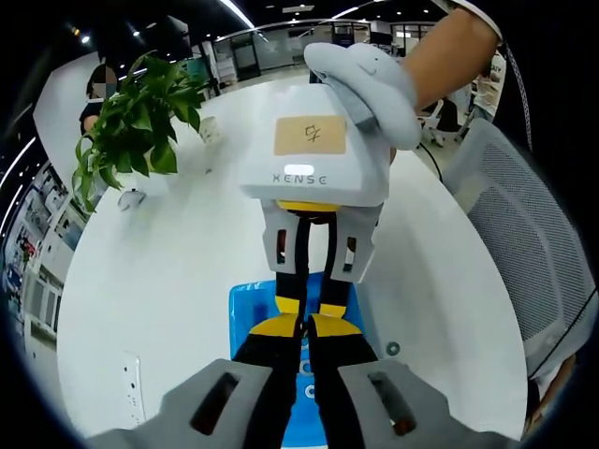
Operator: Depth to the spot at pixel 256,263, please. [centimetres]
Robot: Depth: 26.1 centimetres.
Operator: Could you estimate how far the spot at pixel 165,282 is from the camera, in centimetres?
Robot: Somewhere near 25.5 centimetres.
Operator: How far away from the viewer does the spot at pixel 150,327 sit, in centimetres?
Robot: Close to 20.5 centimetres.
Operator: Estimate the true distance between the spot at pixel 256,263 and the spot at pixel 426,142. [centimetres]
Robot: I'd say 217.3 centimetres.
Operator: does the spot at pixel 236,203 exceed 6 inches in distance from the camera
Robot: yes
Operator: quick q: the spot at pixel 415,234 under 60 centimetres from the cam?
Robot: yes
